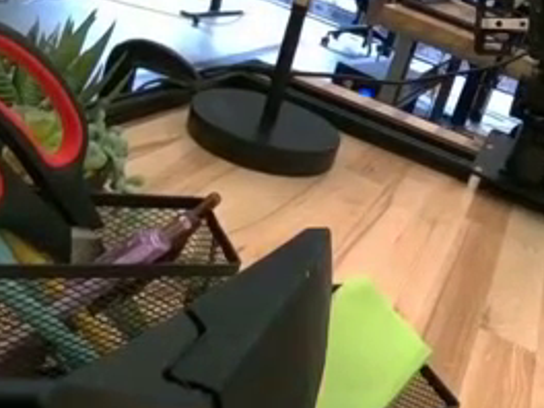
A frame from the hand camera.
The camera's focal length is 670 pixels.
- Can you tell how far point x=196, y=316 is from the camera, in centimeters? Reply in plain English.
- Measured from the camera, point x=196, y=316 is 7.8 centimeters away.
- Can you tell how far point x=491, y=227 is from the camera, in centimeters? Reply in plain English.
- Measured from the camera, point x=491, y=227 is 63.8 centimeters away.
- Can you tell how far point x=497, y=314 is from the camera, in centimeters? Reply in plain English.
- Measured from the camera, point x=497, y=314 is 49.4 centimeters away.
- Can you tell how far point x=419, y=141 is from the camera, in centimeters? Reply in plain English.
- Measured from the camera, point x=419, y=141 is 79.0 centimeters away.
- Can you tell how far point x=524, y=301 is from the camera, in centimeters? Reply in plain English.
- Measured from the camera, point x=524, y=301 is 52.0 centimeters away.
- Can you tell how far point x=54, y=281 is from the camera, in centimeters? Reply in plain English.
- Measured from the camera, point x=54, y=281 is 25.2 centimeters away.
